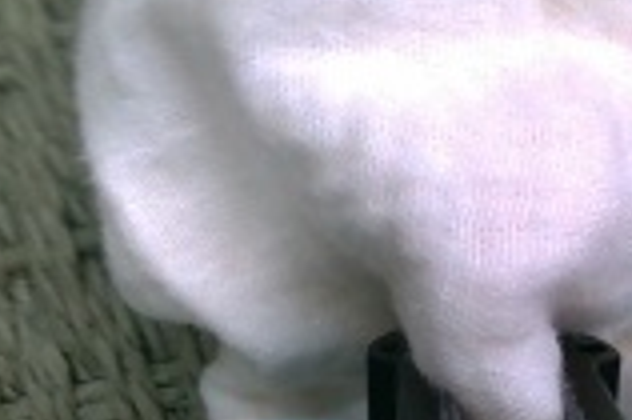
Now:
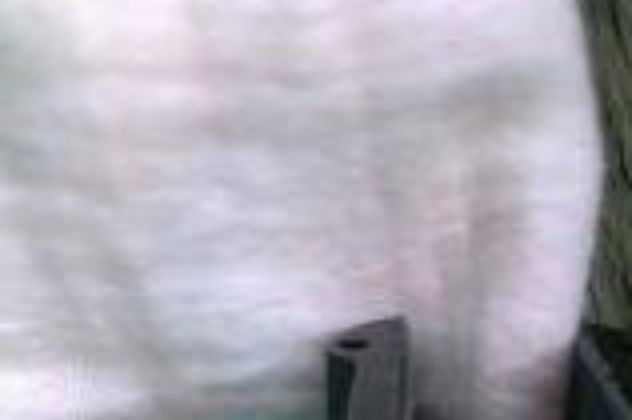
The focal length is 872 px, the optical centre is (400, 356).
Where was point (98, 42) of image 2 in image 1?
out of view
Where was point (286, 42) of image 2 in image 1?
out of view
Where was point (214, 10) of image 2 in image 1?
out of view
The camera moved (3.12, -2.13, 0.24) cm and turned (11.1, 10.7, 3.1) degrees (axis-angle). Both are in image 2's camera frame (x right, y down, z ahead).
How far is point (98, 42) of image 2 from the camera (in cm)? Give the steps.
Match in image 1: out of view, so can't triangulate
Depth by eye ~ 9.3 cm
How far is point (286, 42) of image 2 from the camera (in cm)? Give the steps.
Match in image 1: out of view, so can't triangulate
Depth by eye ~ 9.7 cm
